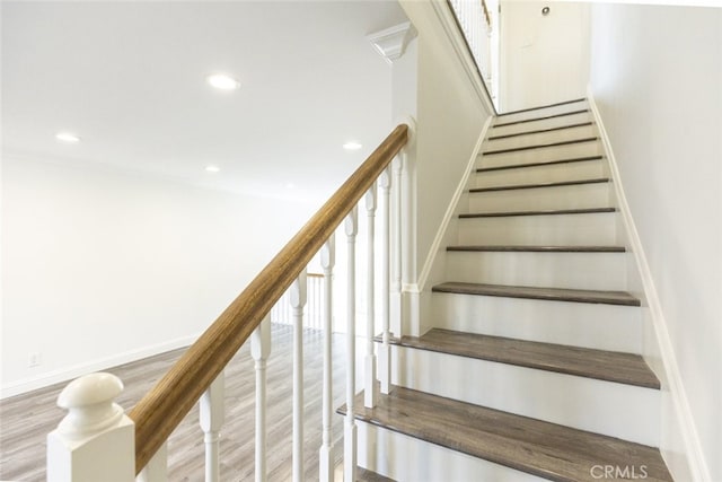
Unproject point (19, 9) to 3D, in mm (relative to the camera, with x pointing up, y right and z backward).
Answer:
(810, -1196, -1141)

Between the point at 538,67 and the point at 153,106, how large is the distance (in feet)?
13.5

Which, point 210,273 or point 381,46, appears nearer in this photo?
point 381,46

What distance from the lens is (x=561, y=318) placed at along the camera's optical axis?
1.26m

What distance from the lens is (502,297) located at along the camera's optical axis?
4.38ft

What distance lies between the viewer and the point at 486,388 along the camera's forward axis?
3.74 ft

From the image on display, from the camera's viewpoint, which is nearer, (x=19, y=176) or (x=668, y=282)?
(x=668, y=282)

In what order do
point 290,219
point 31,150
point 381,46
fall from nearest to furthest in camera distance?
point 381,46 → point 31,150 → point 290,219

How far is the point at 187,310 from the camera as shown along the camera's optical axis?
453 centimetres

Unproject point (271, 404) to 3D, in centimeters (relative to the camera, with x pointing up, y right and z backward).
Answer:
(-140, -77, -279)

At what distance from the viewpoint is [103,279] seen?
11.9ft

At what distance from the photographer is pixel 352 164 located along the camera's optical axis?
3.57m

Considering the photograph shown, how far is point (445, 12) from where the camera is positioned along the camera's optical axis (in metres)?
1.57

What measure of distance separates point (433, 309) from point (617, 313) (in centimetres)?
67

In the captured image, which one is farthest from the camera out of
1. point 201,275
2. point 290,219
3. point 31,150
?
point 290,219

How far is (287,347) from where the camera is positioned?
14.3 ft

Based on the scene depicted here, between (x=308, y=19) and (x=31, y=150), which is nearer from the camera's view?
(x=308, y=19)

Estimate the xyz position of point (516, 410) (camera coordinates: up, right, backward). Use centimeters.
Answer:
(-57, 52, -110)

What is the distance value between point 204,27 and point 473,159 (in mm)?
1761

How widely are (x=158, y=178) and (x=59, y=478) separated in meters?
4.46

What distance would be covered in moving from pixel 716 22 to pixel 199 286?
5166 millimetres

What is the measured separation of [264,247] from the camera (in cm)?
577

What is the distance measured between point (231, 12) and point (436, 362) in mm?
1474
